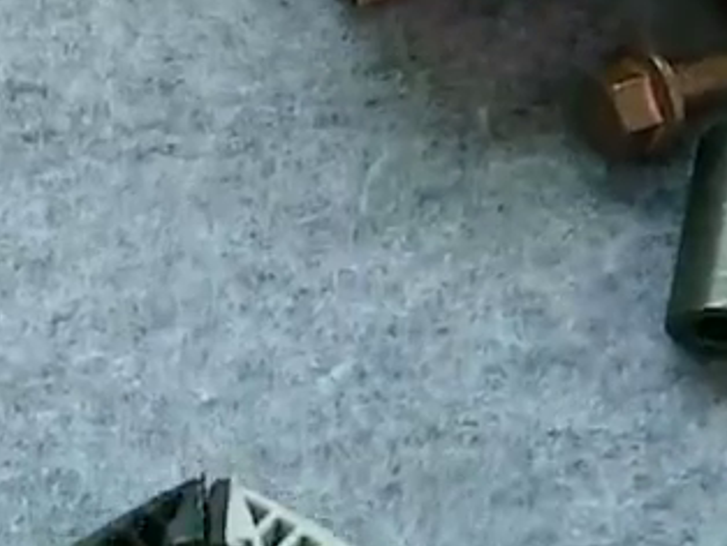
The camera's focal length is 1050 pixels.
### Can you tell how far the point at column 623, row 246 is from the camera? (Unit: cm) Return JSON.
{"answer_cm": 17.1}

### Depth reading at the point at column 103, row 139? (Unit: cm) Return JSON.
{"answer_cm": 18.3}

### Give the depth of the point at column 554, row 294 relative to the camera. (Unit: cm) Return JSON.
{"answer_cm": 16.8}

### Now find how far the point at column 554, row 294 is from the point at column 623, row 246. (Unit: cm) Return JSON.
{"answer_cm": 1.4}

